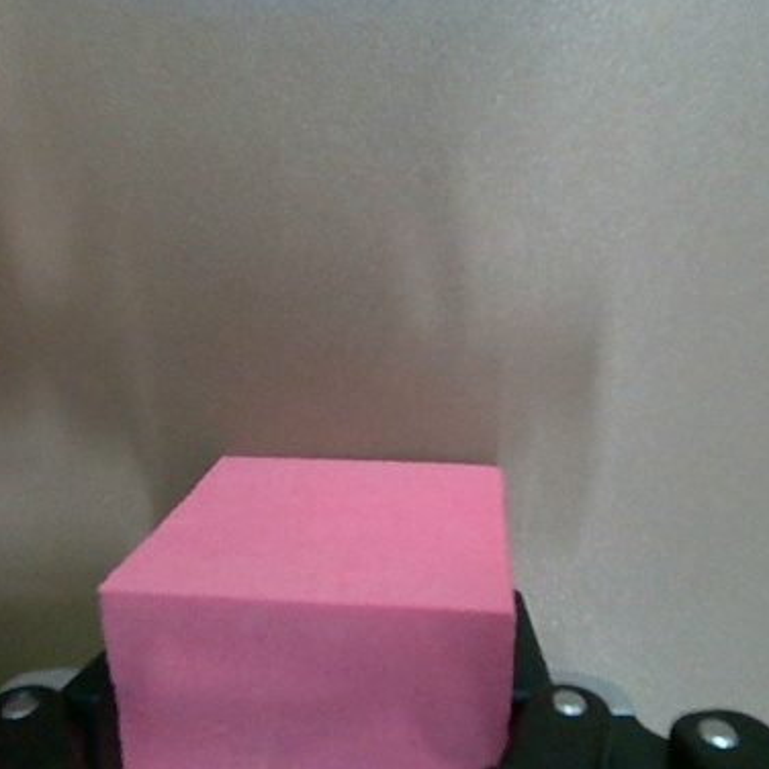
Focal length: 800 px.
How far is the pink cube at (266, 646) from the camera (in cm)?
11.3
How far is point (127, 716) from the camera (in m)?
0.117
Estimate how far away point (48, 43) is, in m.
0.154
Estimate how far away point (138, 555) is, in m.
0.122
